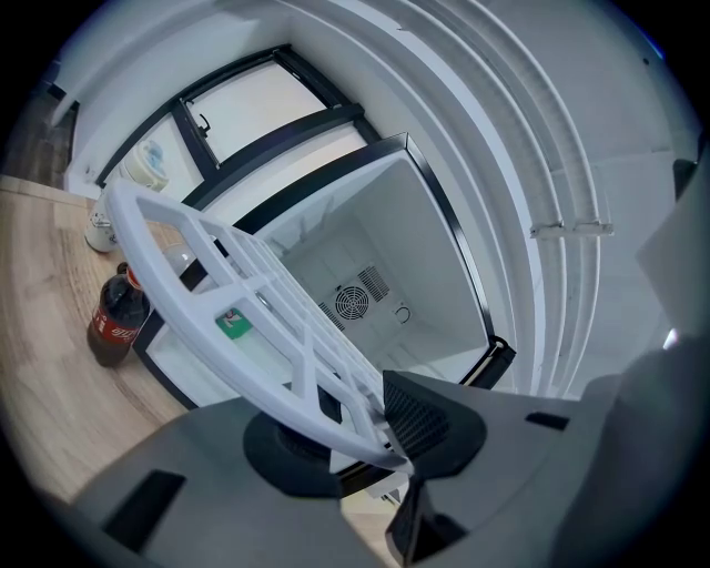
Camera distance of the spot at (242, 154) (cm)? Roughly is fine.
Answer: 58
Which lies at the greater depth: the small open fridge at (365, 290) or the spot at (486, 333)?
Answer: small open fridge at (365, 290)
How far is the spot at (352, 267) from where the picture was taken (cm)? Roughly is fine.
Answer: 38
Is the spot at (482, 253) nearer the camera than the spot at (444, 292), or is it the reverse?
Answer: spot at (444, 292)
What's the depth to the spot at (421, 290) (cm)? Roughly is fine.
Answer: 36
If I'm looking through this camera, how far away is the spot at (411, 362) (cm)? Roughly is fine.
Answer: 36
